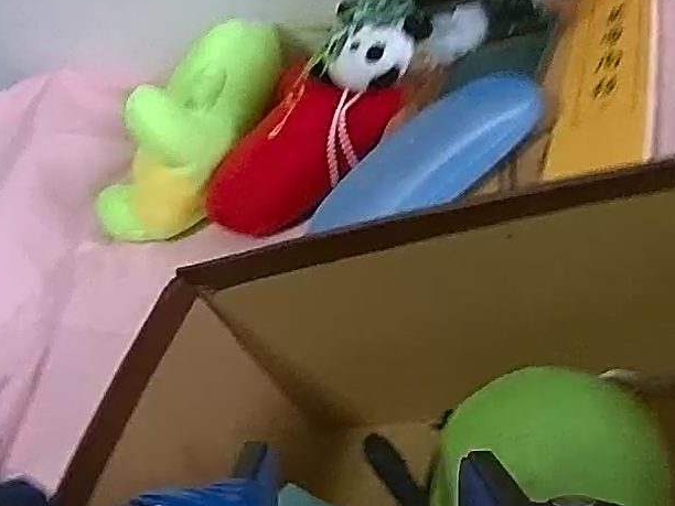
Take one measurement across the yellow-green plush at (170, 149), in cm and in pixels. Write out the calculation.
True size: about 18.7 cm
Opposite edges: (119, 239), (244, 21)
Apparent size = sqrt((244 - 119)^2 + (239 - 21)^2) = 251 px
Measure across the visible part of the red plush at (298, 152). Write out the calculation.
True size: about 11.2 cm
Opposite edges: (242, 234), (342, 91)
Apparent size = sqrt((342 - 242)^2 + (234 - 91)^2) = 174 px
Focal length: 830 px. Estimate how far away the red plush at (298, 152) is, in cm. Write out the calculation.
Depth = focal length * true size / apparent size = 830 * 11.2 / 174 = 53.4 cm
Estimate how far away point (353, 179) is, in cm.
44.1
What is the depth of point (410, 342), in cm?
31.1
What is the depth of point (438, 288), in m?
0.287
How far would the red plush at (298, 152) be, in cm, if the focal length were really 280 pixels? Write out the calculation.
Depth = focal length * true size / apparent size = 280 * 11.2 / 174 = 18.0 cm
